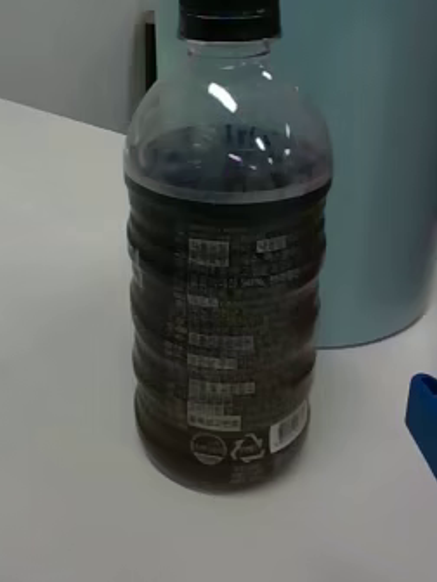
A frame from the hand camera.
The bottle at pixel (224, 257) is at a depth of 0.207m.
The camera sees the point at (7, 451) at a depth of 0.274m.
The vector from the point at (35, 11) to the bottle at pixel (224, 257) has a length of 1.523m.
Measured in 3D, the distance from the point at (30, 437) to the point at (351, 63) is 0.197m.
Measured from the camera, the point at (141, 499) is 0.258m away.
